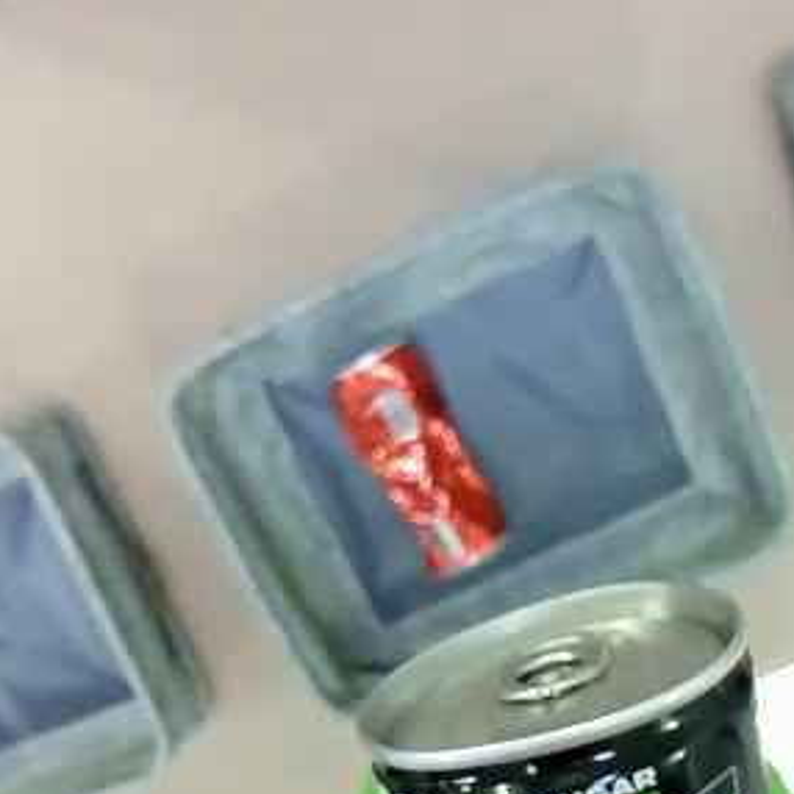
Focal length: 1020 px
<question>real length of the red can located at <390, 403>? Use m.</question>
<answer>0.124 m.</answer>
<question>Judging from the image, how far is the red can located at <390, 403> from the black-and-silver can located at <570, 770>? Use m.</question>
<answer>0.443 m.</answer>
